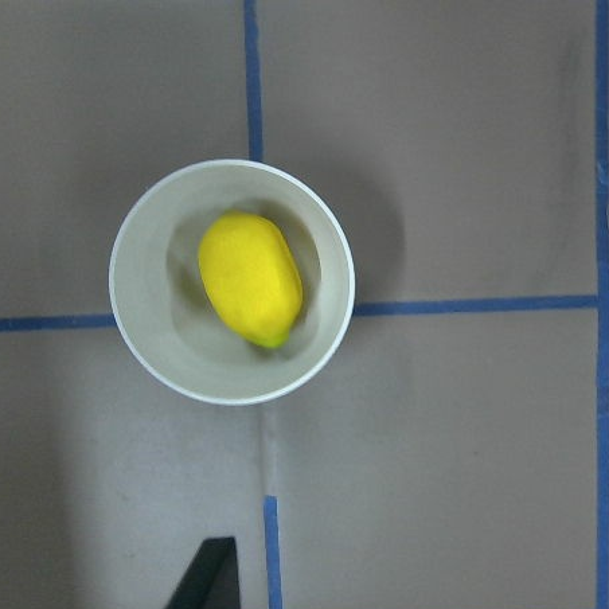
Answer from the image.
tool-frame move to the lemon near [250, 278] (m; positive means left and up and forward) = +0.093, +0.059, +0.243
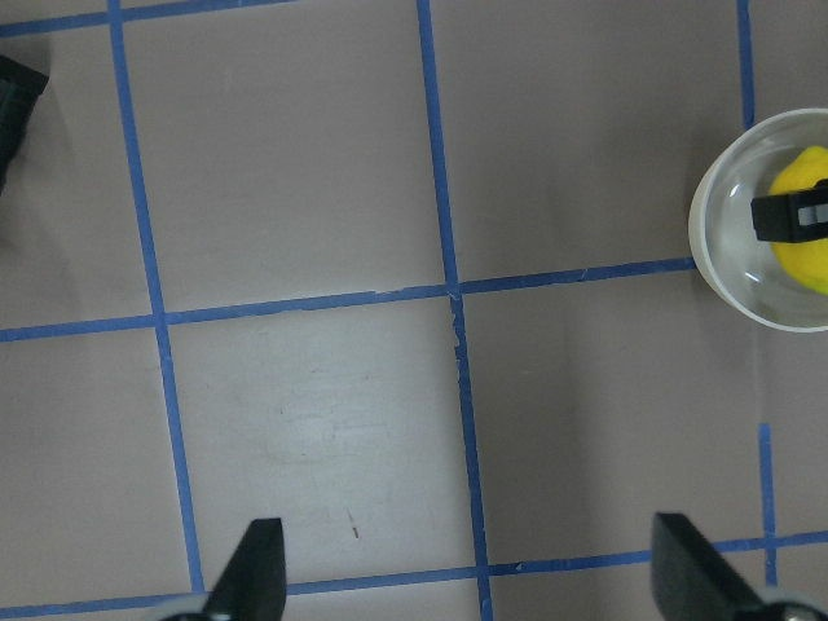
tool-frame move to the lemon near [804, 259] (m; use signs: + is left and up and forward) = -0.260, +0.065, +0.275
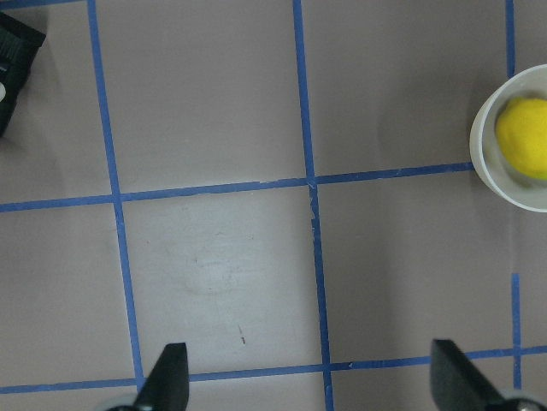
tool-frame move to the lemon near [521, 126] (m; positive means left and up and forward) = -0.249, +0.113, +0.280
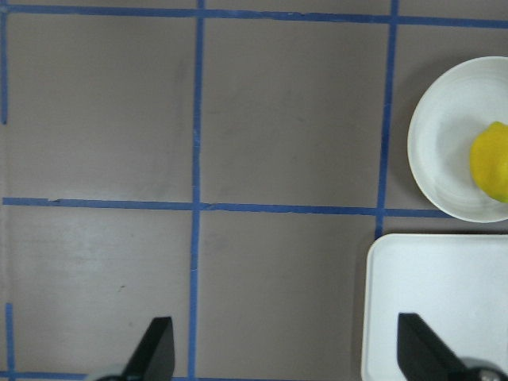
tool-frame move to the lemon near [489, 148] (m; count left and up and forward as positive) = -0.256, +0.076, +0.275
